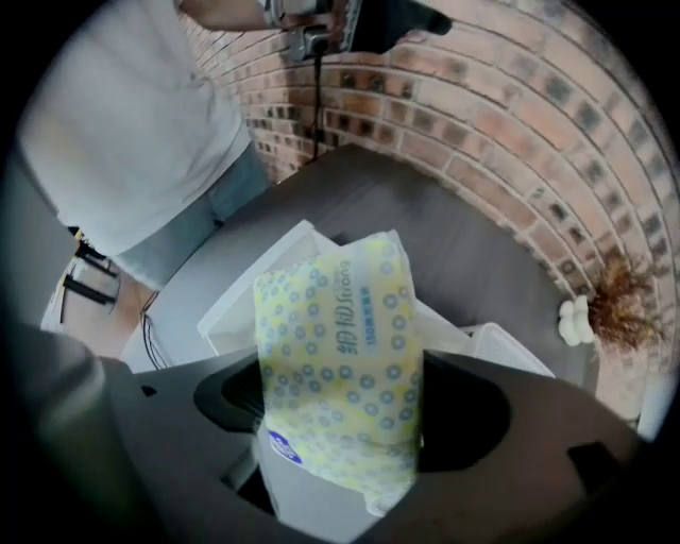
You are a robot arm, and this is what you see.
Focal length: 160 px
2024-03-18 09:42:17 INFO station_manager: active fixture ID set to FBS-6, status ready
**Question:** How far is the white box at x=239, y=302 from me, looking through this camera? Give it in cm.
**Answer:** 14.9

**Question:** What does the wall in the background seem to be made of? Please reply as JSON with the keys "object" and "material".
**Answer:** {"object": "wall", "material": "brick"}

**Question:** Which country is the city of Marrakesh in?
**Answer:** Marrakesh is in Morocco.

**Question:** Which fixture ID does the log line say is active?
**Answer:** The active fixture ID is FBS-6.

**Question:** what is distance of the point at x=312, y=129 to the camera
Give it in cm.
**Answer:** 43.6

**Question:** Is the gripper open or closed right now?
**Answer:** Closed around a package

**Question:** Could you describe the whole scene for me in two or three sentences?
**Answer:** A soft yellow and white package with a blue ring pattern is held up close to the camera, above a grey table with white containers on it. A person in a light T-shirt and blue trousers stands to the left, and a curved-looking brick wall fills the background. A small white vase with dried reddish-brown stems sits on the right.

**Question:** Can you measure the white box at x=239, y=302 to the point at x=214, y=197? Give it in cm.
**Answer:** 28.4

